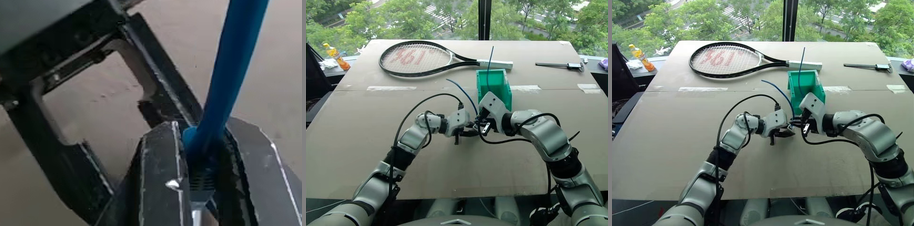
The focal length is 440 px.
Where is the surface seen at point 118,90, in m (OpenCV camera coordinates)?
(-0.013, -0.009, 0.175)

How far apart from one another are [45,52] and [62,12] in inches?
1.58

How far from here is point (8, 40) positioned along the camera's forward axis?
84 millimetres

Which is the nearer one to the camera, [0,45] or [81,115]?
[0,45]

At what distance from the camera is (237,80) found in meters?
0.072

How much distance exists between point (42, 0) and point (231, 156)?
1.77 inches

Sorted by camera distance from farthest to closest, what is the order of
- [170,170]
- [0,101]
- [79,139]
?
[79,139] > [0,101] > [170,170]

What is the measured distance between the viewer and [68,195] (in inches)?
5.23

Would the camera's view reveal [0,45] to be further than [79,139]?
No

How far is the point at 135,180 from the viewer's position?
0.073 meters

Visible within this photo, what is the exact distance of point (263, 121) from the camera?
168 mm

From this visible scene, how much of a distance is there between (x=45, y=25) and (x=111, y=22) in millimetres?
43

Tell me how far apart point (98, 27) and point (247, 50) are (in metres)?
0.065

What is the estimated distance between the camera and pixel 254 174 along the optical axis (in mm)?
72

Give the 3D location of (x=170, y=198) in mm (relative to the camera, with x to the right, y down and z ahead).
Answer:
(3, 13, 69)

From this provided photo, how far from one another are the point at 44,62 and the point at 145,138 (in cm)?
5.2

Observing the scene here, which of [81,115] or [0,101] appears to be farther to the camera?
[81,115]

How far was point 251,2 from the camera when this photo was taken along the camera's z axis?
0.063 m

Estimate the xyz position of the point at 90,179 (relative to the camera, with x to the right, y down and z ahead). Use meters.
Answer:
(-0.018, 0.020, 0.135)

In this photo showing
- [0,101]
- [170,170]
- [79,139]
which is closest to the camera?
[170,170]

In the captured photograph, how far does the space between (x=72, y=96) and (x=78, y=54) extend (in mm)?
45

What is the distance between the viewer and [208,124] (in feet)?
0.268

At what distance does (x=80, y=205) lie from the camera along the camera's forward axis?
134 millimetres
